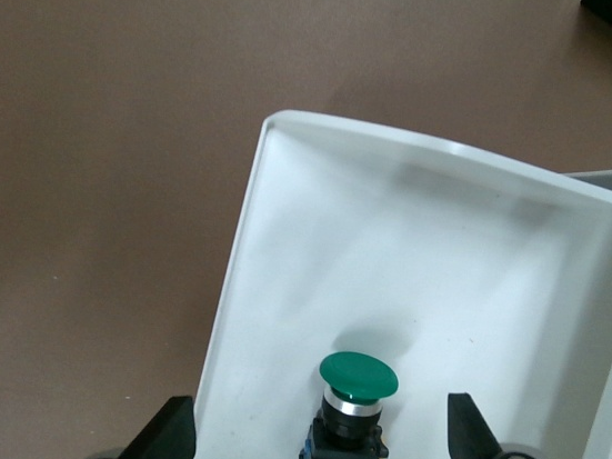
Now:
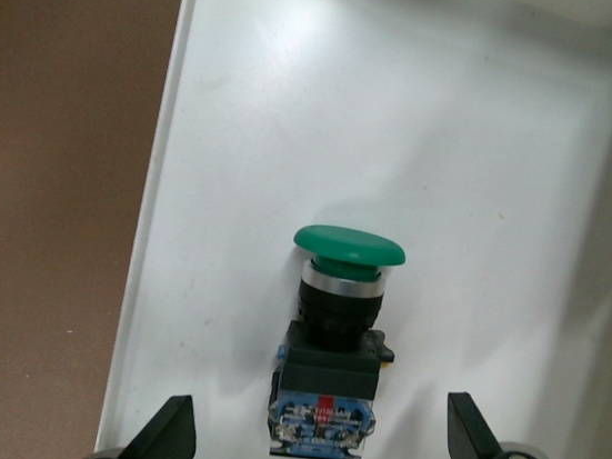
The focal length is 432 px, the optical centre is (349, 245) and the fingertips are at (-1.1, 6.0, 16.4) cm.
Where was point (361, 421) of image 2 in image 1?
out of view
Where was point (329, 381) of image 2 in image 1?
out of view
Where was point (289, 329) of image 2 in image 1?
[312, 425]
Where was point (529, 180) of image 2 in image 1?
[493, 314]
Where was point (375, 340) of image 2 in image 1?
[375, 436]
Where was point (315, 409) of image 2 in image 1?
out of view
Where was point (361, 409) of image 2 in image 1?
out of view
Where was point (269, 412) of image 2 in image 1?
out of view
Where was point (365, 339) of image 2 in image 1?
[368, 438]
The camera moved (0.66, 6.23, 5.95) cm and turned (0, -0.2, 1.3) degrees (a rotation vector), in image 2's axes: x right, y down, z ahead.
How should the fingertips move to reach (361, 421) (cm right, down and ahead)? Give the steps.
Match in image 1: out of view, so can't triangulate
Depth by eye ≈ 14.7 cm
Right of the camera = (x - centre x) · depth / focal length = (361 - 349) · 14.7 / 432 = 0.4 cm
Down from the camera = (y - centre y) · depth / focal length = (421 - 245) · 14.7 / 432 = 6.0 cm
Offset = (right, down, depth) - fingertips = (0.4, 6.0, 14.7) - (-1.1, 6.0, 16.4) = (1.5, 0.0, -1.7) cm
Between the fingers? yes
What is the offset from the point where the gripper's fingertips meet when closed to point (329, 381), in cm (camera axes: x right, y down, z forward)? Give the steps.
Match in image 1: out of view, so can't triangulate
Depth by eye ≈ 14.2 cm
Right of the camera = (x - centre x) · depth / focal length = (329 - 349) · 14.2 / 432 = -0.7 cm
Down from the camera = (y - centre y) · depth / focal length = (381 - 245) · 14.2 / 432 = 4.5 cm
Offset = (right, down, depth) - fingertips = (-0.7, 4.5, 14.2) - (-1.1, 6.0, 16.4) = (0.4, -1.5, -2.2) cm
Between the fingers? maybe
